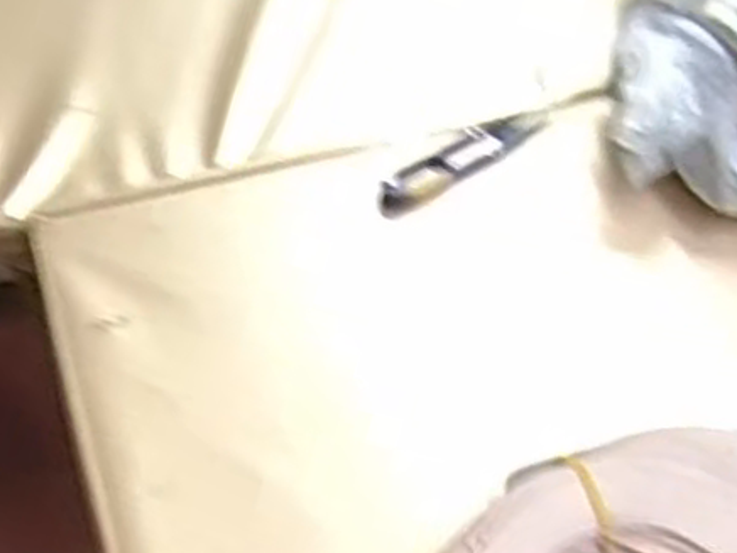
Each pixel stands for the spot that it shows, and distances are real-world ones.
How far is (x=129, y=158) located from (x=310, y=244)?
102mm

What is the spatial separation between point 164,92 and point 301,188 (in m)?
0.092

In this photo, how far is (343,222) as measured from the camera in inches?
22.26

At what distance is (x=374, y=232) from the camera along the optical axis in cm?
56.4

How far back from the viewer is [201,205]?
0.567 metres

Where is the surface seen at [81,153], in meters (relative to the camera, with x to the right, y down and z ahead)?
(-0.139, -0.058, 0.587)

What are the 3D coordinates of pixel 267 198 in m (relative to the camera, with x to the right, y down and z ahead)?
(-0.048, -0.036, 0.571)

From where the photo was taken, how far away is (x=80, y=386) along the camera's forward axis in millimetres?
516

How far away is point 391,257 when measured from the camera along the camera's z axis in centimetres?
55.8

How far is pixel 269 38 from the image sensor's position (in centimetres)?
62.6

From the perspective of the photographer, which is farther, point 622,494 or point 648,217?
point 648,217

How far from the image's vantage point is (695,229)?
1.837ft

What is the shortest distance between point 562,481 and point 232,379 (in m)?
0.154

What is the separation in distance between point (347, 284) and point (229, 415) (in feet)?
0.283

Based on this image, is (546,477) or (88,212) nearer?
(546,477)

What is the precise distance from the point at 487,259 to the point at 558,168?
6.2 centimetres

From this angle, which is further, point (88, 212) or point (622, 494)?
point (88, 212)

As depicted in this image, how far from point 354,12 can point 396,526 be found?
0.296 meters

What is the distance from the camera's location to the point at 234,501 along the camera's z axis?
48.2 cm

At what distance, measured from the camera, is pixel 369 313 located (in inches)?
21.24

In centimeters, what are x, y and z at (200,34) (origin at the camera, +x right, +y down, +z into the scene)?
(-8.6, -12.3, 62.8)
